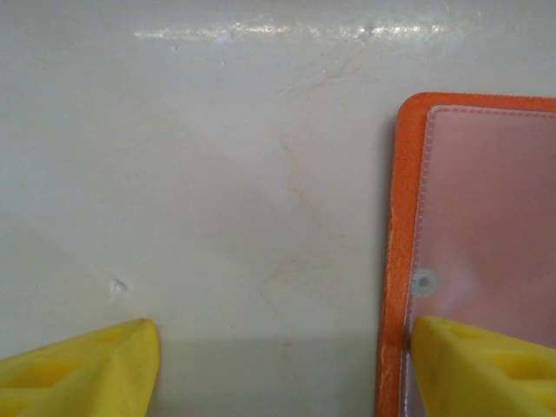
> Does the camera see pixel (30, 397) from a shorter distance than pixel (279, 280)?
Yes.
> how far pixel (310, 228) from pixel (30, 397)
Roughly 6.9 cm.
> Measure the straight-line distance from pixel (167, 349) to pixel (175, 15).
The distance is about 9.3 cm.
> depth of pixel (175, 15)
Pixel (175, 15) sits about 9.6 cm away.
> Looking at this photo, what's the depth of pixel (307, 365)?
The depth is 9.5 cm.
